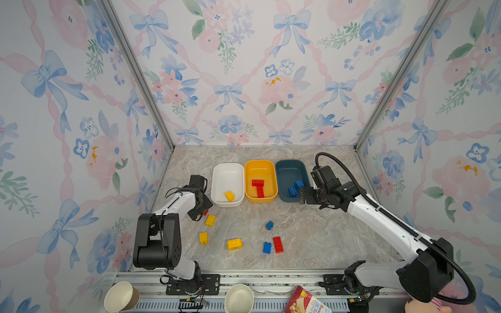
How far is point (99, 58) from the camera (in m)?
0.686
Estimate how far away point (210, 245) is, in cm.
85.1
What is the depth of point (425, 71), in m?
0.790
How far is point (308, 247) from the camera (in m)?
0.851
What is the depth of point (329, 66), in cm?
89.3
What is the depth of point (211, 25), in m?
0.775
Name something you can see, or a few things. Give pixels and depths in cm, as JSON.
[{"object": "large yellow lego brick", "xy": [234, 244], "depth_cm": 82.0}, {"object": "yellow lego brick", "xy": [203, 237], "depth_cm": 85.7}, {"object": "red lego brick", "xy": [255, 182], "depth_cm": 103.3}, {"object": "blue lego brick", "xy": [267, 249], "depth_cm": 83.6}, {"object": "small blue lego brick", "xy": [270, 224], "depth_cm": 89.3}]
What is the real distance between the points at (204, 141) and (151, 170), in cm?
35.9
